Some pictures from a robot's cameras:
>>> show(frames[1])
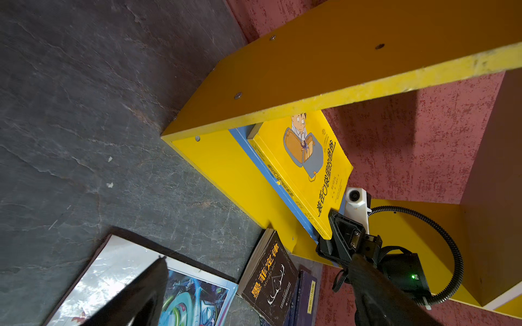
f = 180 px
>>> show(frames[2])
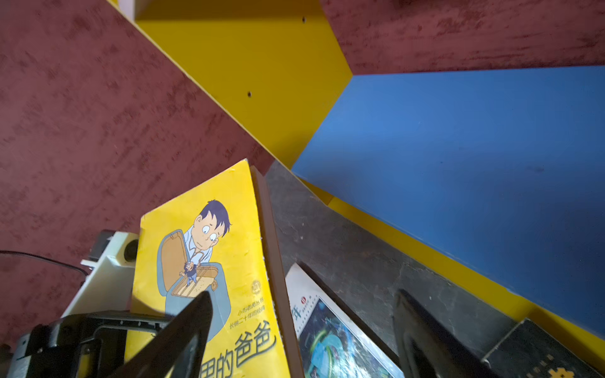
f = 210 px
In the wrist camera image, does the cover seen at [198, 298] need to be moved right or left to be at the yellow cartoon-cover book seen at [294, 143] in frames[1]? Right.
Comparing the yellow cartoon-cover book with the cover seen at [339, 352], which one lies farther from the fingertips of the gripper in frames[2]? The cover.
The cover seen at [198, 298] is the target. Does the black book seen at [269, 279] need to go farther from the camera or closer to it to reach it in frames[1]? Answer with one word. Closer.
